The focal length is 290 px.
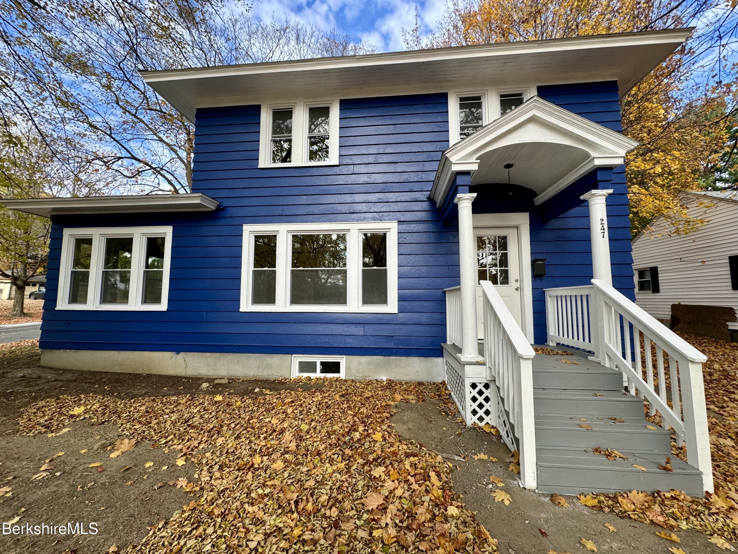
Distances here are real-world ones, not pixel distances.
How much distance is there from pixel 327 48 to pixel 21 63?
1109 cm

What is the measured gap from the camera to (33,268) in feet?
49.1

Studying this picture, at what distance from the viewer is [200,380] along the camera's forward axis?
4.98 meters

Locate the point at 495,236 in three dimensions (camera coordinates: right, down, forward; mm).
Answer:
(2159, -697, 5023)

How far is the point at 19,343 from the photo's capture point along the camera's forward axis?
8.65 m

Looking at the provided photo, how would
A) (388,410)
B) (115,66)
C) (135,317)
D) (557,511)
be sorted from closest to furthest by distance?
1. (557,511)
2. (388,410)
3. (135,317)
4. (115,66)

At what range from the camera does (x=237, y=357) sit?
5.15 meters

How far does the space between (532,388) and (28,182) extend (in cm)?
1168

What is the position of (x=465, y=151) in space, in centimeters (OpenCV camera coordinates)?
(119, -155, 363)

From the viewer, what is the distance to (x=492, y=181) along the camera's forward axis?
15.8ft

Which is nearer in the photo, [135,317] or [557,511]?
[557,511]

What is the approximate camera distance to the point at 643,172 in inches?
335

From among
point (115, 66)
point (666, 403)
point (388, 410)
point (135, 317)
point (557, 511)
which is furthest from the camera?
point (115, 66)

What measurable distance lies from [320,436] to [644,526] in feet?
8.40

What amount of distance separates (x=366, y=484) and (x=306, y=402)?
1809 mm

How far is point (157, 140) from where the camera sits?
35.2 feet

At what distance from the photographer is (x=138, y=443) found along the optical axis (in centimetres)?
306

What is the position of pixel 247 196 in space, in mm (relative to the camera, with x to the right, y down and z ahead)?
(-2257, -1498, 5453)

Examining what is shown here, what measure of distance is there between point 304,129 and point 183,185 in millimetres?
8830

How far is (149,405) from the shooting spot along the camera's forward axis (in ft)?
13.1

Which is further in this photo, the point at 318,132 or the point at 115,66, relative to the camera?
the point at 115,66

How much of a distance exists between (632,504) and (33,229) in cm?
2168
